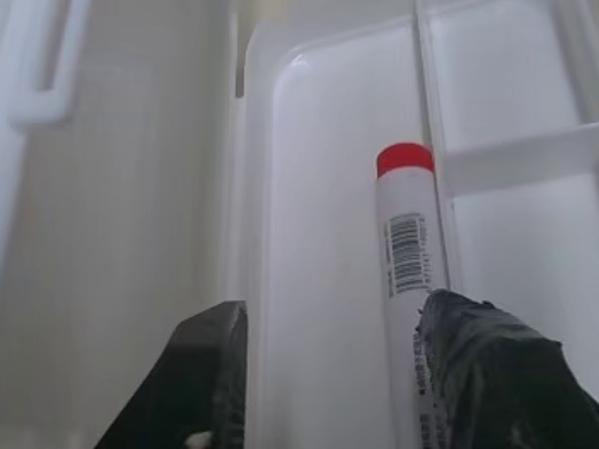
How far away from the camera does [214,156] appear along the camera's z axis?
7.30 inches

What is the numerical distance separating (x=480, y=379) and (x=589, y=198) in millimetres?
89

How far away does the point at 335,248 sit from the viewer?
16.9 centimetres

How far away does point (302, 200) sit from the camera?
18.0 centimetres

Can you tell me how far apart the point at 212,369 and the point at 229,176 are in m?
0.114

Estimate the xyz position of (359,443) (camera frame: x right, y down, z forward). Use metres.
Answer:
(0.013, 0.047, 0.144)

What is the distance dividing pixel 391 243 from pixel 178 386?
9.1cm

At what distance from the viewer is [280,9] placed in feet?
0.746

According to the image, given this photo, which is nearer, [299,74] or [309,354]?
[309,354]

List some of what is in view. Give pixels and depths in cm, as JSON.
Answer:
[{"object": "divider", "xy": [516, 149], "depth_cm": 16.2}, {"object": "red marker", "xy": [408, 255], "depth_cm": 15.6}]

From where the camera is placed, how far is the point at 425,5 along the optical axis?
198 millimetres

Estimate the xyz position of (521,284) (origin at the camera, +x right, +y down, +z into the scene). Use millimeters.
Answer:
(49, 13, 149)

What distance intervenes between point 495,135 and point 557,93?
1.9cm

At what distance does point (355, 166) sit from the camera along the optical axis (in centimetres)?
17.9

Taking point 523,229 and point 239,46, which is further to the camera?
point 239,46

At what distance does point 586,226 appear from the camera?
0.497 ft

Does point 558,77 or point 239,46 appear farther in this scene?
point 239,46

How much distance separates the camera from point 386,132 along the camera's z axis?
0.181m
